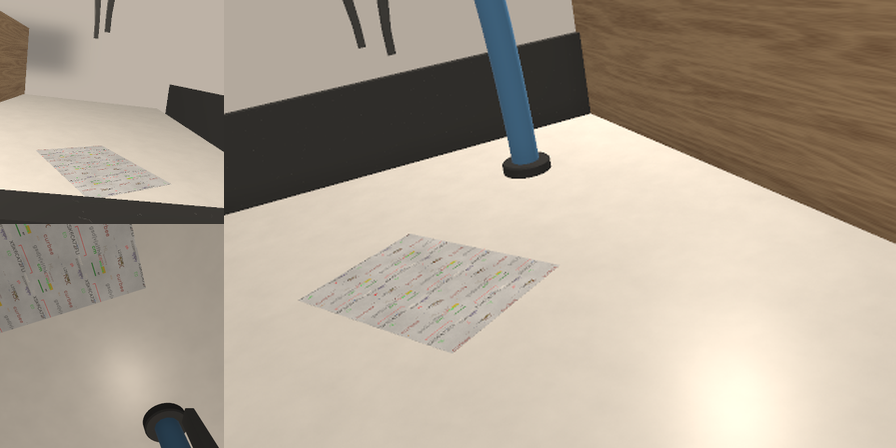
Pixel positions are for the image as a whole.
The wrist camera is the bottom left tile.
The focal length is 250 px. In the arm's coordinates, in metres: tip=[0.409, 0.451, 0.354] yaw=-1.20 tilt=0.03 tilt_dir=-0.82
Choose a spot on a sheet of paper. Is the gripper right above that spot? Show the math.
Sheet of paper: at (36, 271)
Going straight down, the gripper lands at: (82, 279)
Error right in the image ≈ -0.070 m
Error up in the image ≈ 0.011 m
Image right, in the arm's axes = (cos(yaw), sin(yaw)) = (cos(-1.20), sin(-1.20)) = (0.362, -0.932)
Image up, in the arm's axes = (-sin(yaw), cos(yaw)) = (0.932, 0.362)
Move = error right · image right + error up · image up = -0.070 · (0.362, -0.932) + 0.011 · (0.932, 0.362) = (-0.015, 0.069) m
New position = tip + move = (0.409, 0.451) + (-0.015, 0.069) = (0.394, 0.520) m
Distance to move = √((-0.015)² + 0.069²) = 0.071 m
Lined up (within 0.02 m)? 0.071 ≥ 0.02, so no
